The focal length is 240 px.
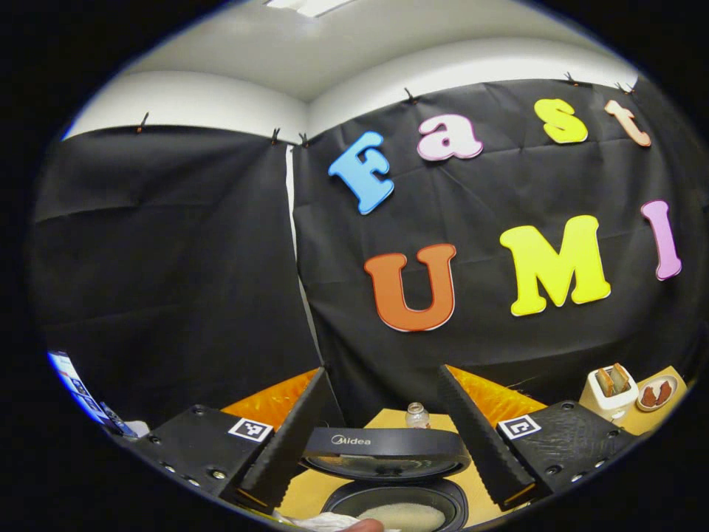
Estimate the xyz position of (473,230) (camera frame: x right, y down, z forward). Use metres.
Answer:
(0.353, -0.124, 0.631)

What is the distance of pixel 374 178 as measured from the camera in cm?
83.1

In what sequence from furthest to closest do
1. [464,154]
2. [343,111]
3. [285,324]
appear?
[343,111] → [285,324] → [464,154]

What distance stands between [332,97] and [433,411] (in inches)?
78.55

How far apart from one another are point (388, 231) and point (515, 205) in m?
0.428

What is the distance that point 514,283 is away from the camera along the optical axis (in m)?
0.551

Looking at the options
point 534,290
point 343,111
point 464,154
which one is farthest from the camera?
point 343,111

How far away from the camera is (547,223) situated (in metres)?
0.505

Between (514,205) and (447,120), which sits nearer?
(514,205)

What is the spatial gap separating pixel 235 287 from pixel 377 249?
516mm

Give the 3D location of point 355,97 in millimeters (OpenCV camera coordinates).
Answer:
(-40, -1143, 1073)

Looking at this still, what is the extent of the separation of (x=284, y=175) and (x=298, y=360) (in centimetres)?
88.6

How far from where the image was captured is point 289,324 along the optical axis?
855 millimetres

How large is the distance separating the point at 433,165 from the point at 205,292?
911 millimetres

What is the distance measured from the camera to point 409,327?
27.73 inches

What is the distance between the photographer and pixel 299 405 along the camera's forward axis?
0.094m

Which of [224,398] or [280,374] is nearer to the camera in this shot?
[224,398]

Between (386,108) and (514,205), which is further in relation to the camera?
(386,108)

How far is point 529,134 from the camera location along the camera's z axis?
526 mm

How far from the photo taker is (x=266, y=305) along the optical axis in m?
0.809

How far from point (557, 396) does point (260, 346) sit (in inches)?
40.58

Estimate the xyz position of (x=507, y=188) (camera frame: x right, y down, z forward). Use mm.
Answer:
(463, -276, 578)

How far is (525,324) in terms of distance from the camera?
0.519 m
